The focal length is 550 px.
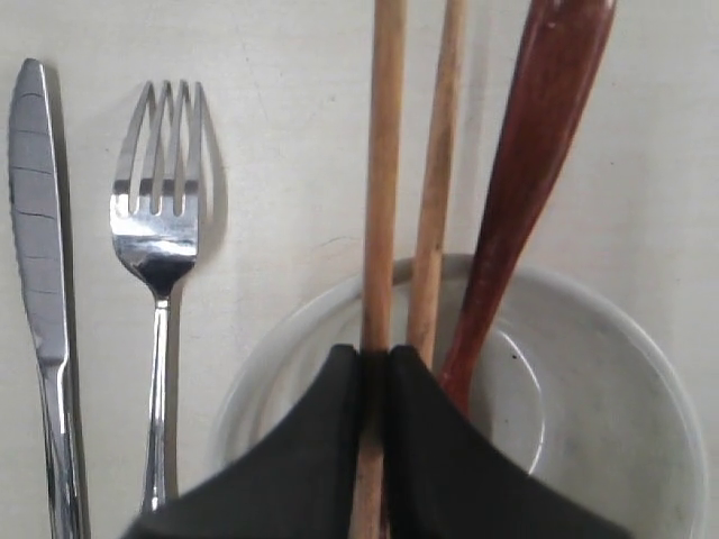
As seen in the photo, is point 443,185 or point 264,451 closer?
point 264,451

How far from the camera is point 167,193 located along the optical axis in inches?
7.10

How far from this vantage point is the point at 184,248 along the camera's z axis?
0.593 feet

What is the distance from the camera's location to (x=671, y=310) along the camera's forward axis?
19.1 centimetres

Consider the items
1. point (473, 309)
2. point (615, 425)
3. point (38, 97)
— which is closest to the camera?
point (473, 309)

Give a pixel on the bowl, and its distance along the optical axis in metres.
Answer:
(629,372), 0.147 metres

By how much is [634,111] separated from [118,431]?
0.684 feet

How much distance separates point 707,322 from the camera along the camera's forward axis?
191 mm

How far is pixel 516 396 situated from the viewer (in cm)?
18.7

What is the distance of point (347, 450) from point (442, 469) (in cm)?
1.4

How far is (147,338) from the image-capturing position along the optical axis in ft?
0.640

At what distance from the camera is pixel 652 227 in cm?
18.8

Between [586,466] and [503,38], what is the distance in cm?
13.9

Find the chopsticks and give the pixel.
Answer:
(382, 168)

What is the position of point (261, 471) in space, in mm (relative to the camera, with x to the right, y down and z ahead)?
(-12, 28, 69)

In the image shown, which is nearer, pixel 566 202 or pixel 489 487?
pixel 489 487

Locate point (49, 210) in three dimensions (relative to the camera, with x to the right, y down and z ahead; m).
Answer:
(-0.103, -0.012, 0.187)

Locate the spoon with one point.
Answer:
[528, 181]

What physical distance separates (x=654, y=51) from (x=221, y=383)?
7.22 inches

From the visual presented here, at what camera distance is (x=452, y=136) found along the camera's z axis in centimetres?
18.4
